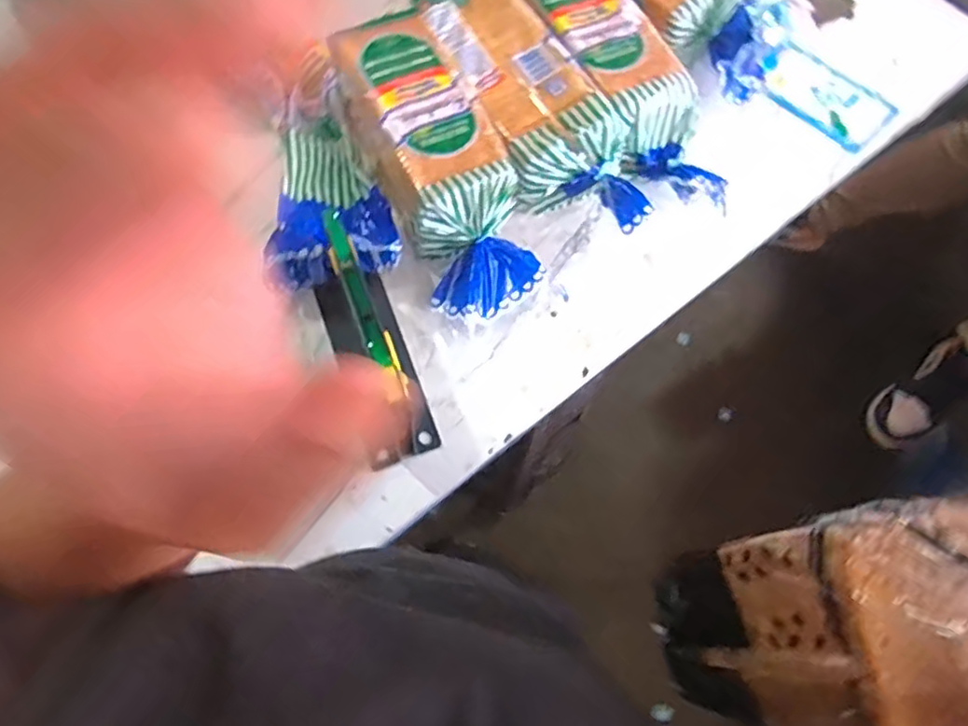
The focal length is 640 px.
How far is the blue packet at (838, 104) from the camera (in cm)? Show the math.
Endpoints: (772, 61), (878, 133)
Actual size ≈ 17.2 cm
Size in the image = √((878 - 772)² + (133 - 61)²) = 128 px
Distance = focal length × actual size / size in the image = 640 × 17.2 / 128 = 86.0 cm
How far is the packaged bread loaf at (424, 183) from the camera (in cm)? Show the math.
Endpoints: (375, 20), (505, 306)
Actual size ≈ 34.0 cm
Size in the image = √((505 - 375)² + (306 - 20)²) = 314 px
Distance = focal length × actual size / size in the image = 640 × 34.0 / 314 = 69.3 cm
